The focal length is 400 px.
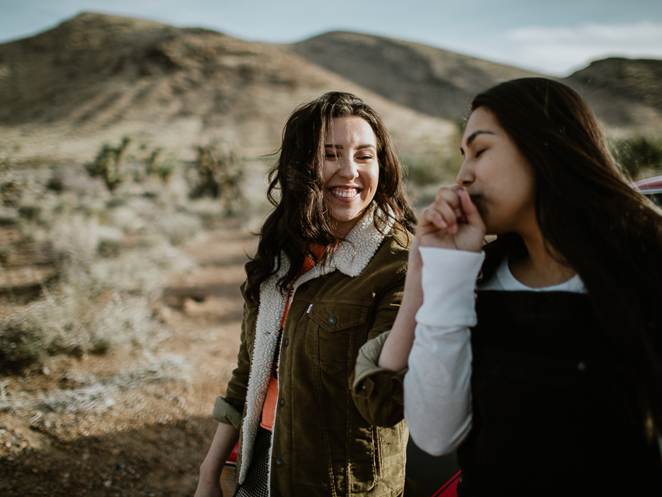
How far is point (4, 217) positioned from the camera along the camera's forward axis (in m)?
8.09

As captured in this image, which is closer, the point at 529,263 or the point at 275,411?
the point at 529,263

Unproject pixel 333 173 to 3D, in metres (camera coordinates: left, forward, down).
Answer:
(-0.01, 1.63, -0.30)

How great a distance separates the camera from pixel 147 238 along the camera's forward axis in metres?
8.08

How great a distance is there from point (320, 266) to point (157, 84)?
39351 mm

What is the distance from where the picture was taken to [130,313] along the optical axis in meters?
5.02

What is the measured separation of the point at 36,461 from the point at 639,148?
13251 mm

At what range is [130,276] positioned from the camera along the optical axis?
6274 millimetres

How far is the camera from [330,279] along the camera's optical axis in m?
1.57

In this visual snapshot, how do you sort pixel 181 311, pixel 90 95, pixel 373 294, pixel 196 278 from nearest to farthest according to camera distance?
pixel 373 294, pixel 181 311, pixel 196 278, pixel 90 95

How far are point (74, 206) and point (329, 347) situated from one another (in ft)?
30.2

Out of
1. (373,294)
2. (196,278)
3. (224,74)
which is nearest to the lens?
(373,294)

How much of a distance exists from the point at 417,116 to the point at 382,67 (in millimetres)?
17254

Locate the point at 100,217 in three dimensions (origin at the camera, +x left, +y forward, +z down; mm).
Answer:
(4709, 8355, -625)

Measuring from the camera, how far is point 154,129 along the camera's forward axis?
94.9ft

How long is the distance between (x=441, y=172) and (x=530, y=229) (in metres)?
16.3

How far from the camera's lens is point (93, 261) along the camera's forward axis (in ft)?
20.9

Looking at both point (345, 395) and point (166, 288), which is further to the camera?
point (166, 288)

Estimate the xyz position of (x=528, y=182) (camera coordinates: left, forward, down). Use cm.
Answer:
(-54, 107, -18)

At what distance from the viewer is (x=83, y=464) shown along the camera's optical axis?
304 cm

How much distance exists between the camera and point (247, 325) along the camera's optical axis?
1.81 metres

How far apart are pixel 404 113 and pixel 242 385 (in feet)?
137

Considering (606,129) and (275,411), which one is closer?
(606,129)
